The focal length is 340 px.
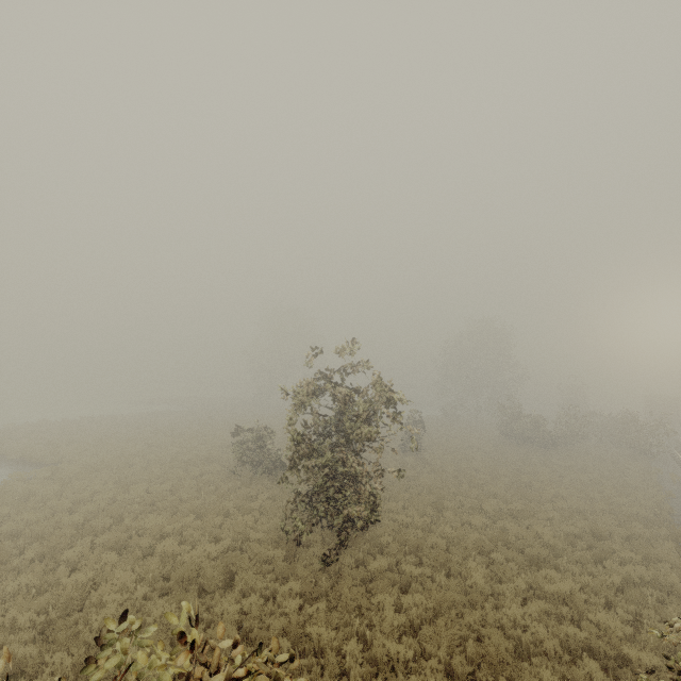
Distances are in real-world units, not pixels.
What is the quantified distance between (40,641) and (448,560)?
1055 cm

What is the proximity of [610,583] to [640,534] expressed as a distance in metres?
5.89

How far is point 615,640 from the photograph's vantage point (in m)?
7.61

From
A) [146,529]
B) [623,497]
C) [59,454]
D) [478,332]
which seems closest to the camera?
[146,529]

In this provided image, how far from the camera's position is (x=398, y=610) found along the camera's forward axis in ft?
29.5

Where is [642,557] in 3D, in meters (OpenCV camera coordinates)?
(10.47, 7.52, 11.82)

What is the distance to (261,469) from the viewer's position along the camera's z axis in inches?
710

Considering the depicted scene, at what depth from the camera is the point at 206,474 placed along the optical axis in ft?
62.2

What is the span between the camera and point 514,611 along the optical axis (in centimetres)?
855

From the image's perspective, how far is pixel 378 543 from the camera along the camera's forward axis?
12.0m

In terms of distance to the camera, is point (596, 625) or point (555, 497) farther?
point (555, 497)

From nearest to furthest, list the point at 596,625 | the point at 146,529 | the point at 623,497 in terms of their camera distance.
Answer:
the point at 596,625 < the point at 146,529 < the point at 623,497

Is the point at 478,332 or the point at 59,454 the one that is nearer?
the point at 59,454

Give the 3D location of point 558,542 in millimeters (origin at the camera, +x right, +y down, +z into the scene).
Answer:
(7694, 7129, 12039)

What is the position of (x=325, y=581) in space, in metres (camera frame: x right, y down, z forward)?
(-0.44, 6.81, 9.62)

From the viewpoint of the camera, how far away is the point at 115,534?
437 inches

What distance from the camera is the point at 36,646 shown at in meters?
6.43

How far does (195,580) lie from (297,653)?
4.10 m

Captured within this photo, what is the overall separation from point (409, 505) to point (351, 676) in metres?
9.53

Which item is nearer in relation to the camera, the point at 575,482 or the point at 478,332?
the point at 575,482

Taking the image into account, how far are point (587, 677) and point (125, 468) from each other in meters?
20.2

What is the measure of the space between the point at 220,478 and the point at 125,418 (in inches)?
879

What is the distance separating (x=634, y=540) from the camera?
41.2 feet
